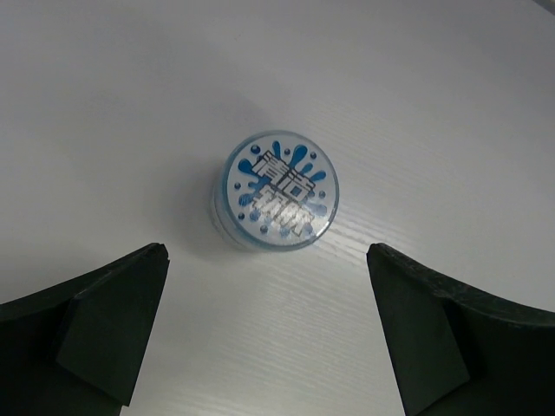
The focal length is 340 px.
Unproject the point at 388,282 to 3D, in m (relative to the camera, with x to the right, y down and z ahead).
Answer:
(0.040, 0.025, 0.124)

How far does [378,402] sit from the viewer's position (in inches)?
9.74

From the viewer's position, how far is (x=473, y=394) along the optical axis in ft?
0.240

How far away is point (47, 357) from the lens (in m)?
0.075

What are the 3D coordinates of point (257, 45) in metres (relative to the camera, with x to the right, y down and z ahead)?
(-0.016, -0.126, 0.253)

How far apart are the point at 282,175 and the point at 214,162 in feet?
0.257

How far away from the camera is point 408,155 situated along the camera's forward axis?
27.8 cm

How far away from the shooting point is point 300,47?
0.263 meters

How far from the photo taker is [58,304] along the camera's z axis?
81 mm

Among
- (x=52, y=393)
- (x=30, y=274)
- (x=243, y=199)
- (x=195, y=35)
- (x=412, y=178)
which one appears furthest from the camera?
(x=412, y=178)

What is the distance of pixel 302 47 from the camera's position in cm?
26.3

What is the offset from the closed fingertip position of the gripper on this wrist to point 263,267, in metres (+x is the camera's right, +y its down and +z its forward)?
(-0.006, 0.022, 0.087)

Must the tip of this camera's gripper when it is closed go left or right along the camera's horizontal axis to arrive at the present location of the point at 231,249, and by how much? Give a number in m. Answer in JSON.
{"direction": "left", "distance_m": 0.027}

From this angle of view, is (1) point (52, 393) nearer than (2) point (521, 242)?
Yes

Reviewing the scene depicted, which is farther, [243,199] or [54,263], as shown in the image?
[54,263]

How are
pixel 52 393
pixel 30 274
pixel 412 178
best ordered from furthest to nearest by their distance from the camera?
pixel 412 178
pixel 30 274
pixel 52 393

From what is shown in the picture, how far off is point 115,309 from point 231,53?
0.205 metres

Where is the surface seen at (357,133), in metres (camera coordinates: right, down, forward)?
(0.061, -0.062, 0.267)

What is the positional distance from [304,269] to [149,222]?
11.1cm

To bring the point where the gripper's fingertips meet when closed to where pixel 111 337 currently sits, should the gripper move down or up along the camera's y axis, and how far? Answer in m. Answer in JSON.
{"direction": "down", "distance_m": 0.022}

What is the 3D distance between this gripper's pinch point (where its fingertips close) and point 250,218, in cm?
2.4

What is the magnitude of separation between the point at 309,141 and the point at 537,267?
261mm

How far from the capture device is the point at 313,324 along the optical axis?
0.791 feet

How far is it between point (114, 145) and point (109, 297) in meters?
0.147

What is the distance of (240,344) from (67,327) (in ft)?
0.521

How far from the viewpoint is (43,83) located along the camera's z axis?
0.212 m

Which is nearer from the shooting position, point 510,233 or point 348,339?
point 348,339
